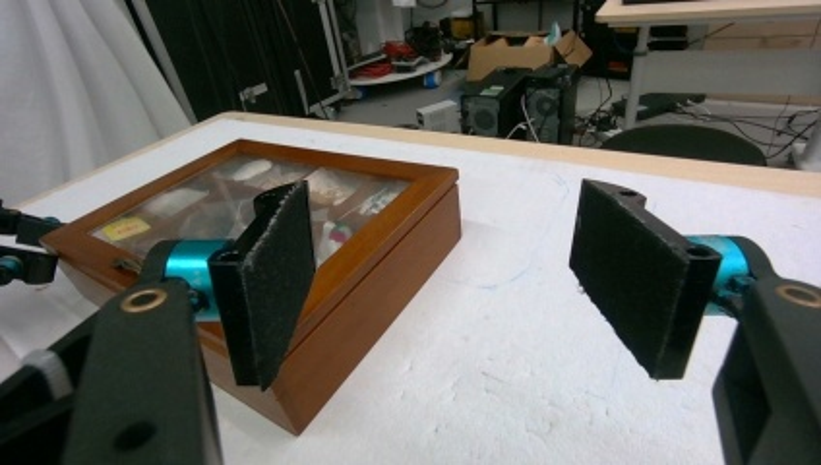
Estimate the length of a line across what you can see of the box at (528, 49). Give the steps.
Real size ≈ 65.4 cm
Edge pixels: (470, 59), (581, 42)
Apparent size = √((581 - 470)² + (59 - 42)²) = 112 px
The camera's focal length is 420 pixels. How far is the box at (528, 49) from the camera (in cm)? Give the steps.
Distance = focal length × real size / apparent size = 420 × 65.4 / 112 = 245.3 cm
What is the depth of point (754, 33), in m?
1.765
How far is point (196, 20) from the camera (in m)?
1.727
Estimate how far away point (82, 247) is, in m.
0.305
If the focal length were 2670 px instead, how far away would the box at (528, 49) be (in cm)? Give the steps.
Distance = focal length × real size / apparent size = 2670 × 65.4 / 112 = 1559.1 cm
